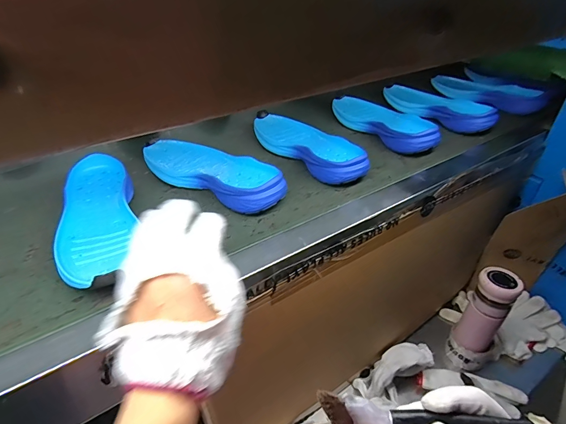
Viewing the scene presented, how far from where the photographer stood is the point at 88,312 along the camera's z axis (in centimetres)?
33.4

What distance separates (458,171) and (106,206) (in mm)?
523

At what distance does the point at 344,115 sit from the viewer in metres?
0.699

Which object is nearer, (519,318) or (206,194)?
(206,194)

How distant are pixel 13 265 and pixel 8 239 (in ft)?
0.190

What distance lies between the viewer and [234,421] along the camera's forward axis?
2.003 feet

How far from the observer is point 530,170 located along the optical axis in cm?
73.0

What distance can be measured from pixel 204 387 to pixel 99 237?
0.241 meters

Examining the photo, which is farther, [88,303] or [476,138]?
[476,138]

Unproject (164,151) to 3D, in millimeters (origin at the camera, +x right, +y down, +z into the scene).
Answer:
(-189, -97, 555)

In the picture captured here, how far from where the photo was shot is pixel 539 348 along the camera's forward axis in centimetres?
76.4

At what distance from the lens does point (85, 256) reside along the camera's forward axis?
0.378 metres

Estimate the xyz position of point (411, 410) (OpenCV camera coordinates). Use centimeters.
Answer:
(9.5, 14.7, 25.9)

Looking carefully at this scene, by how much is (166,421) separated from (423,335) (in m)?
0.701

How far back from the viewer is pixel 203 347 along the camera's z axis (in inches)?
9.90

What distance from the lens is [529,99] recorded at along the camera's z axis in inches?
30.02

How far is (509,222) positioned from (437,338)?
0.298 meters

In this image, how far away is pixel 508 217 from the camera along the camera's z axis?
0.709 m

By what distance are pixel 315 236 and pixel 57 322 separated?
0.917ft

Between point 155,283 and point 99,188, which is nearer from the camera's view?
point 155,283

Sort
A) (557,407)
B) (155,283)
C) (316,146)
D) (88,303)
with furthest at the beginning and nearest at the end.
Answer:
(557,407), (316,146), (88,303), (155,283)

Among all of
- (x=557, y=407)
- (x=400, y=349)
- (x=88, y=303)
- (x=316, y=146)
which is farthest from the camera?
(x=557, y=407)

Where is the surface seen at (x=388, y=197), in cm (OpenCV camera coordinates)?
(15.0, -2.1, 49.7)
